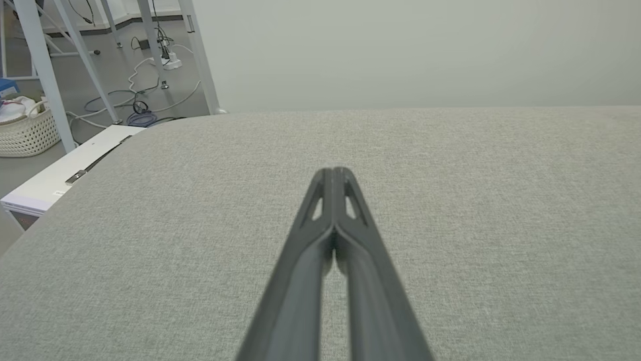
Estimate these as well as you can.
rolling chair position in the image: not visible
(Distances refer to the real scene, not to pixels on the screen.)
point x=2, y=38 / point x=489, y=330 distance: 276.8 cm
